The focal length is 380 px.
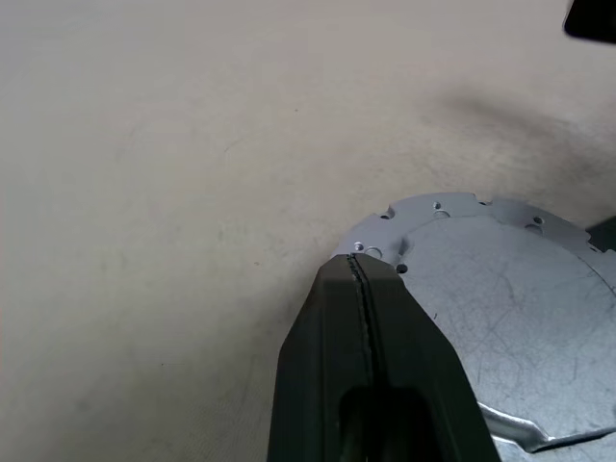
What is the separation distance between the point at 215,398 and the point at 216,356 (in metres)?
0.013

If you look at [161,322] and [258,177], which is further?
[258,177]

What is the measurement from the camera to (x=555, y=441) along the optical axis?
0.077 metres

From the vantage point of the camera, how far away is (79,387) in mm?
109

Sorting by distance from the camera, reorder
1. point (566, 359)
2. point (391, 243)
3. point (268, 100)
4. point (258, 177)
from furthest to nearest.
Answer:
point (268, 100) → point (258, 177) → point (391, 243) → point (566, 359)

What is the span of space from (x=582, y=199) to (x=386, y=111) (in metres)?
0.105

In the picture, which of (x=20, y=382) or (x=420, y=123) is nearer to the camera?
(x=20, y=382)

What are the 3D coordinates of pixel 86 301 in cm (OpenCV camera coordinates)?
(-7.6, 2.4, 12.7)

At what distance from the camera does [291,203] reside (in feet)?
0.527

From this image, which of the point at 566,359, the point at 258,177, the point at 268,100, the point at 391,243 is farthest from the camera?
the point at 268,100

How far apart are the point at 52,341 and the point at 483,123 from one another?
0.219 meters

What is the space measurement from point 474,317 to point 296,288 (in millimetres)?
60

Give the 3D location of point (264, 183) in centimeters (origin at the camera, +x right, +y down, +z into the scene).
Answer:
(-2.0, -2.2, 16.8)

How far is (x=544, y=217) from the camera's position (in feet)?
0.423

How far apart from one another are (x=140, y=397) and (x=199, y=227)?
0.065 meters

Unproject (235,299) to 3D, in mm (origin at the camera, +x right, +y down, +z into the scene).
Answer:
(-26, 23, 130)

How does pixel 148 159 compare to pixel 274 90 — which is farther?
pixel 274 90

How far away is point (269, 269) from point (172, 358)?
1.72 inches

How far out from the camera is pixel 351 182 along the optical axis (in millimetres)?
171

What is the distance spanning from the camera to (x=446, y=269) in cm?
10.9

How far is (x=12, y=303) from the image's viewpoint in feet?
0.412

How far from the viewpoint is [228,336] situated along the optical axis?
12.2 cm

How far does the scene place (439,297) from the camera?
0.103 metres
